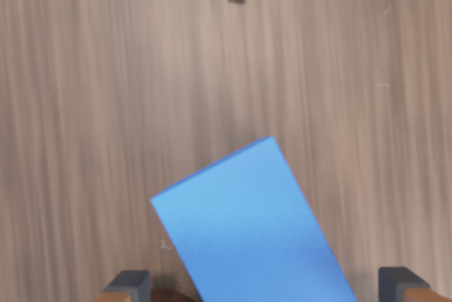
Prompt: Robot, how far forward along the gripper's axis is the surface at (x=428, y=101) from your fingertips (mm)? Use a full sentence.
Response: Only counting the approach direction, the surface at (x=428, y=101) is forward of the fingertip plane by 41 millimetres.

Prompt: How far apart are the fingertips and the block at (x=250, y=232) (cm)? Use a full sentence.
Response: The gap from the gripper tips to the block at (x=250, y=232) is around 2.4 centimetres.

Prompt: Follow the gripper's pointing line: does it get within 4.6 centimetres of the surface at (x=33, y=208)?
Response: nope

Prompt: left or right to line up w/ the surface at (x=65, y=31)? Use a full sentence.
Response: With the gripper as reference, the surface at (x=65, y=31) sits to the left.

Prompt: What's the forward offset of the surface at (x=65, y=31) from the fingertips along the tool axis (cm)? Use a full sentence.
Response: To be level with the surface at (x=65, y=31), the gripper must still advance 3.6 centimetres.

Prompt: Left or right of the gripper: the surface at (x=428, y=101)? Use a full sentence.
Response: Horizontally, the surface at (x=428, y=101) is offset from the gripper to the right.

